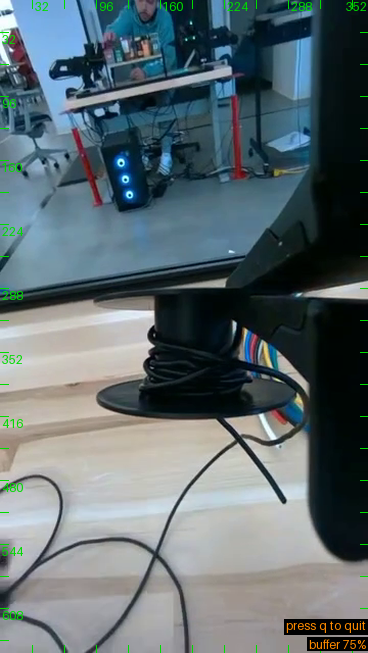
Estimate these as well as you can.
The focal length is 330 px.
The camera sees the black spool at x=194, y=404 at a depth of 0.1 m.
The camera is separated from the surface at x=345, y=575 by 0.2 m.
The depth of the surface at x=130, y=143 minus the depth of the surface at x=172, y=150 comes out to -0.9 m.
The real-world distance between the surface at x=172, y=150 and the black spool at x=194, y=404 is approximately 3.7 m.
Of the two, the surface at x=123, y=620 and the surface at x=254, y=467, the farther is the surface at x=254, y=467.
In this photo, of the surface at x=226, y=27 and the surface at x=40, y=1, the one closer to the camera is the surface at x=226, y=27.
